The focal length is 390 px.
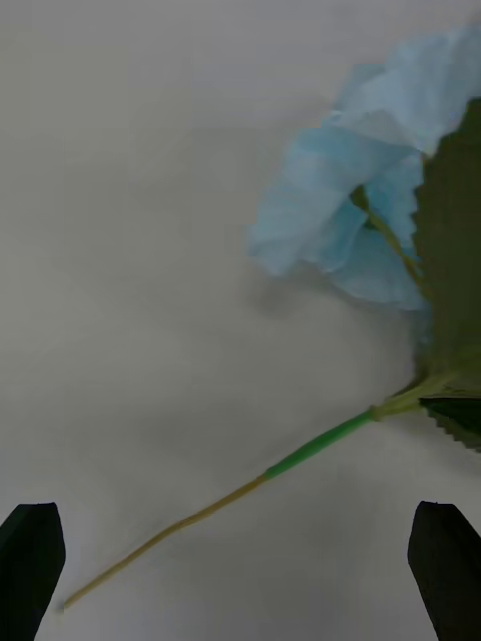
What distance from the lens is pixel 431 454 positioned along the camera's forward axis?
0.186 m

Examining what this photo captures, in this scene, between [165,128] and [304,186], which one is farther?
[165,128]

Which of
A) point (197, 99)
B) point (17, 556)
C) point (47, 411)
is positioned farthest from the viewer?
point (47, 411)

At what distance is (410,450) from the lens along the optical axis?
0.605 feet

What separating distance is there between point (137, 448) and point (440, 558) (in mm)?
125

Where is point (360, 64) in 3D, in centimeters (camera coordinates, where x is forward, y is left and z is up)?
(14.9, -4.7, 9.8)

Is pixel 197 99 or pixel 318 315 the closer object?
pixel 197 99

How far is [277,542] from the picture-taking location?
0.189 meters

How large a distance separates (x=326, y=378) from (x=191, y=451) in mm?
68

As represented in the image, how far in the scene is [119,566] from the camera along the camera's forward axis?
0.609 feet

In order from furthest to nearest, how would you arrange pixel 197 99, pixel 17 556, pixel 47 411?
pixel 47 411 > pixel 197 99 > pixel 17 556

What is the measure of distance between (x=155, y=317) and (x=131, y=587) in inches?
5.29

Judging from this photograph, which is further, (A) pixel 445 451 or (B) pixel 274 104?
(A) pixel 445 451

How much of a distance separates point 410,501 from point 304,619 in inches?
3.28

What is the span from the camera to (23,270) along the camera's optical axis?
155mm

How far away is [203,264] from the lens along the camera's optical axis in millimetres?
160

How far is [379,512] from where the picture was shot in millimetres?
190

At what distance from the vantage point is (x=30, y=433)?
6.66 inches

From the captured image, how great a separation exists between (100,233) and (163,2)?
0.086 m

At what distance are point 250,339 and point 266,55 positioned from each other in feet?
0.360

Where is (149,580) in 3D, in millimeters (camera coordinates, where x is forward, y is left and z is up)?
(188, 43, -126)

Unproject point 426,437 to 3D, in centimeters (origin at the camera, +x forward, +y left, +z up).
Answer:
(18.4, -8.8, -5.5)

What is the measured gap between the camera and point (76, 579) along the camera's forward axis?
18.6 centimetres
